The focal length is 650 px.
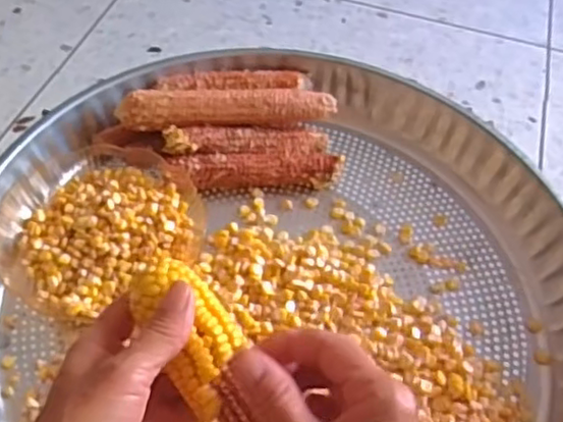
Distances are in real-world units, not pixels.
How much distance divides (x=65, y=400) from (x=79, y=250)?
245mm

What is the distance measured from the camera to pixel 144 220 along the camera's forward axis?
21.70 inches

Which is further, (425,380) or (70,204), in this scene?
(70,204)

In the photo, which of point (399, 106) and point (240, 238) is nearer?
point (240, 238)

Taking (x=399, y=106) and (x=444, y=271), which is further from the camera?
(x=399, y=106)

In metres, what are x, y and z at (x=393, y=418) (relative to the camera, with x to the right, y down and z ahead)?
(0.051, 0.095, 0.317)

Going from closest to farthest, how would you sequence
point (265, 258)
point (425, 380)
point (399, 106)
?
1. point (425, 380)
2. point (265, 258)
3. point (399, 106)

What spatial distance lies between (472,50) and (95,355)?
1191 mm

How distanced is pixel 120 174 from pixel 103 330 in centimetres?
25.5

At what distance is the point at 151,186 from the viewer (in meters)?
0.581

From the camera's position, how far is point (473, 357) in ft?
1.743

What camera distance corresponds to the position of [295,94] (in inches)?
24.12

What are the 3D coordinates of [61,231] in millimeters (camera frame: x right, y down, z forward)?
(-189, 18, 542)

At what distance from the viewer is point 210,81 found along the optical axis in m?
0.630

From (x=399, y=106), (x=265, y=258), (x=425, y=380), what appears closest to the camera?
(x=425, y=380)

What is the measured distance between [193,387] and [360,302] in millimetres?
226

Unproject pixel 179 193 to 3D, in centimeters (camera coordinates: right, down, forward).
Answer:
(-9.2, -1.6, 57.5)

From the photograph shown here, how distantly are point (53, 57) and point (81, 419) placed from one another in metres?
1.062

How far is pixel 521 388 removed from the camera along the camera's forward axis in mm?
529

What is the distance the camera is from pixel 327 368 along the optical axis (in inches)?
13.48

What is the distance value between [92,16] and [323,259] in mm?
959

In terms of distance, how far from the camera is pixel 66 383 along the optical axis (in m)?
0.315

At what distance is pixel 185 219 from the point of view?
56.0 cm
